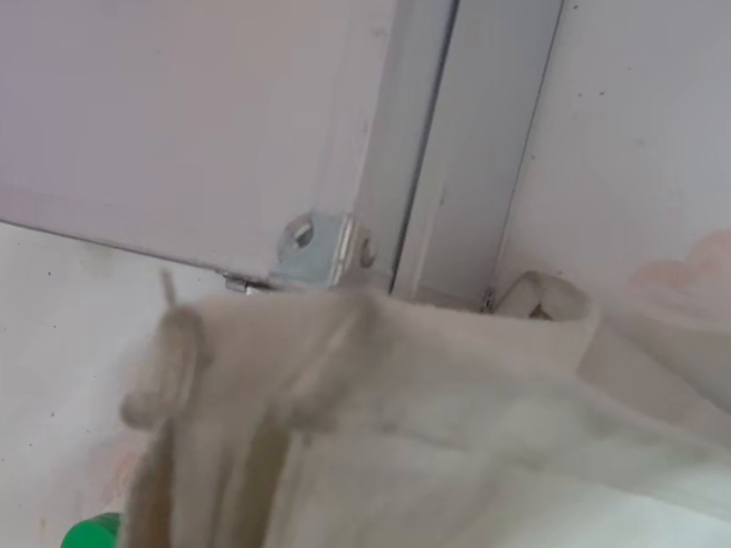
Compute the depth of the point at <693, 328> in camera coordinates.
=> 25.3 cm
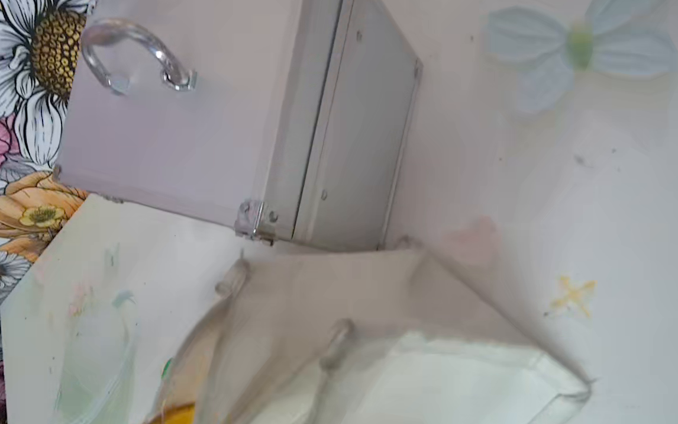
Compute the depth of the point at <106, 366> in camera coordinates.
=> 49.9 cm
